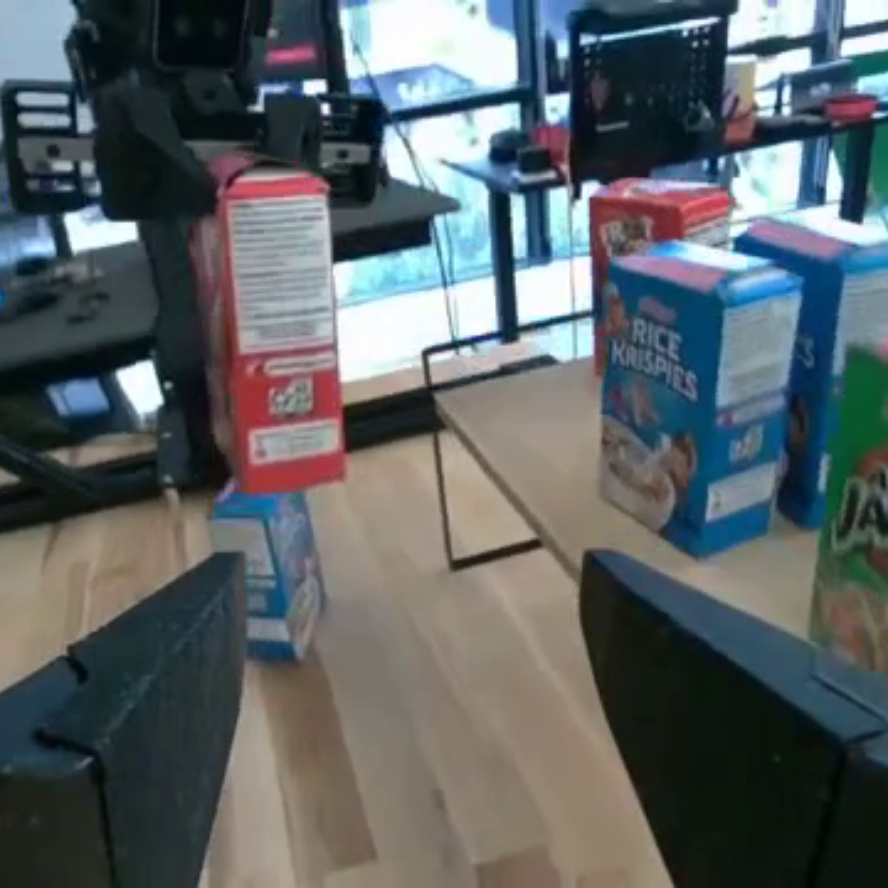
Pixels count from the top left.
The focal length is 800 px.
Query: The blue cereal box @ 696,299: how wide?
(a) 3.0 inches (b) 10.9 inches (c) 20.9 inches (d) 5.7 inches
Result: a
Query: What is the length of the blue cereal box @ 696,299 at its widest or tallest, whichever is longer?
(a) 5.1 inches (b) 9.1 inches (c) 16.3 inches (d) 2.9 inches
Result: a
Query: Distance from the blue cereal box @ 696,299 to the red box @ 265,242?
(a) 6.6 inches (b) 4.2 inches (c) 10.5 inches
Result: a
